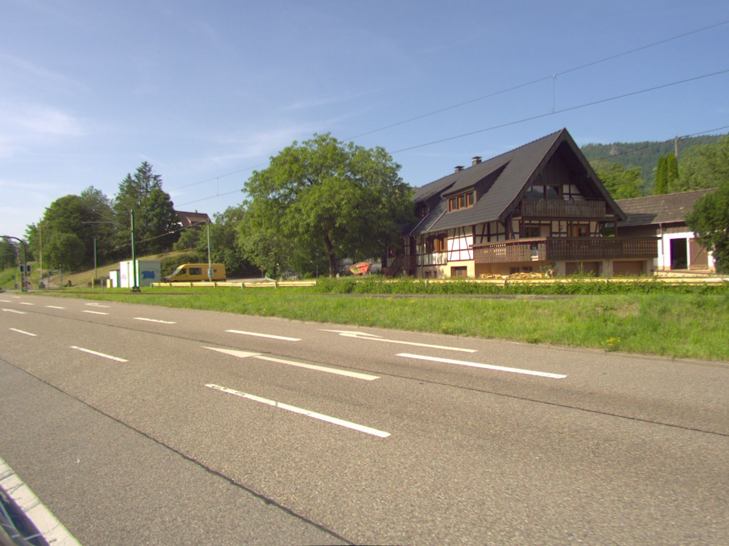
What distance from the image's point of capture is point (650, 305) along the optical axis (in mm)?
9259

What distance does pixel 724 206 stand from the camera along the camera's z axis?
24590 mm

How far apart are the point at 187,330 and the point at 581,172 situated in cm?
2751

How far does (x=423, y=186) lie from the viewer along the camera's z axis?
147ft

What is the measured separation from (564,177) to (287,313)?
23869mm

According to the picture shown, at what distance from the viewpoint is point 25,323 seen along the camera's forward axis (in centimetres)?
1237

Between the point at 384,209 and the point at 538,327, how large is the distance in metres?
26.4

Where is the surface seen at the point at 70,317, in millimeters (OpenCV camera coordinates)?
(-9286, 1373, 14209)

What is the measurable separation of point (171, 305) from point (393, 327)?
1142cm

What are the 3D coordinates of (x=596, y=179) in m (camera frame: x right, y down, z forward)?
(15.01, -5.91, 29.69)

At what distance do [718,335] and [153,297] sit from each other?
20.9 m

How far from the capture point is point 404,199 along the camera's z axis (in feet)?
117

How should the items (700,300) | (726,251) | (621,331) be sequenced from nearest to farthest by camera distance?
(621,331)
(700,300)
(726,251)

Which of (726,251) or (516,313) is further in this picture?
(726,251)

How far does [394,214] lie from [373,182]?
2.98m

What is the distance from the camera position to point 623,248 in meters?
26.9

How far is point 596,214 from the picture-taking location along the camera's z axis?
29.6m

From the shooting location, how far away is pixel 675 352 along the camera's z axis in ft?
24.0

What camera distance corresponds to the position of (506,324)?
970 centimetres

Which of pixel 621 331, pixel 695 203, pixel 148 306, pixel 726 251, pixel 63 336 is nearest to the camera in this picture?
pixel 621 331

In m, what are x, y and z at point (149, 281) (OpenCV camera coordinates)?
(-23.62, 0.92, 49.39)

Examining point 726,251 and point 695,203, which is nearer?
point 726,251
